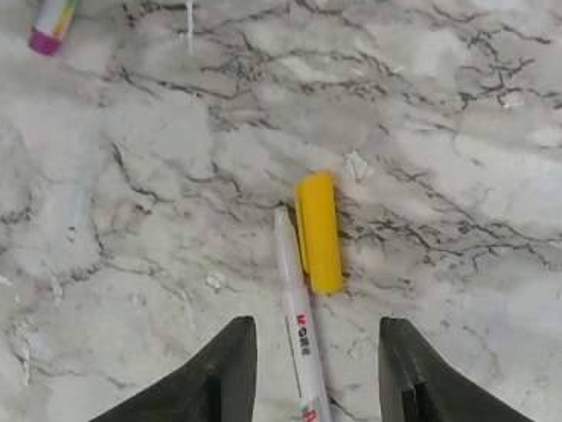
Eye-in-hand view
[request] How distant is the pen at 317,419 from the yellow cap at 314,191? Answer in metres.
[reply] Around 0.083 meters.
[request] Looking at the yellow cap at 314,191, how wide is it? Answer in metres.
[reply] Around 0.014 meters.
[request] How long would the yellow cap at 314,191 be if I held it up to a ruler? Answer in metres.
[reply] Around 0.040 meters.
